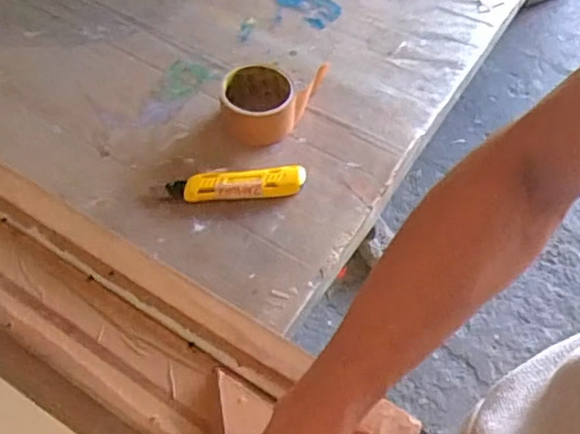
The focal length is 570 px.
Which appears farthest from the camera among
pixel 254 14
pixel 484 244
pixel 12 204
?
pixel 254 14

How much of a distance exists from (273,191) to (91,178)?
0.202m

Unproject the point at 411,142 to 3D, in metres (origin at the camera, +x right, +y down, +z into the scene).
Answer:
(0.143, -0.087, 0.677)

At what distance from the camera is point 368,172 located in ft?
2.128

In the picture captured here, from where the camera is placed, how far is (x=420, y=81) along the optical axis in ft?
2.441

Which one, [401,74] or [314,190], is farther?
[401,74]

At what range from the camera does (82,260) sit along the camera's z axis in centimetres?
52.1

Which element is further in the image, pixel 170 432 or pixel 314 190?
pixel 314 190

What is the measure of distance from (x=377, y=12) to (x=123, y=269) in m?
0.543

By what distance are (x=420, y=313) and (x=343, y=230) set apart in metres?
0.257

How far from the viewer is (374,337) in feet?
1.149

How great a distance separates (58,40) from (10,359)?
1.533ft

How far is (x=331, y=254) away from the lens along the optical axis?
583 millimetres

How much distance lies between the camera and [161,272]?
514mm

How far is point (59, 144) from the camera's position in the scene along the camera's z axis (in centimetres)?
65.2

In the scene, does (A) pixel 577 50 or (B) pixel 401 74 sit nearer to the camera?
(B) pixel 401 74

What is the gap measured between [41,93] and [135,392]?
41.7cm

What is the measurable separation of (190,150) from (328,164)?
159 millimetres

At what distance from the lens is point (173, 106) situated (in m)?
0.694

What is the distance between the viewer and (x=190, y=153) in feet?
2.156

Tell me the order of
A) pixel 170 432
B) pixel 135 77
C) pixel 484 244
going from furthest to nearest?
pixel 135 77, pixel 170 432, pixel 484 244

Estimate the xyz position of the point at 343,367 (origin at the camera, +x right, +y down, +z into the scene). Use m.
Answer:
(0.033, 0.093, 0.352)

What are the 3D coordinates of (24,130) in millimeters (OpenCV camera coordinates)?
(-308, -100, 657)
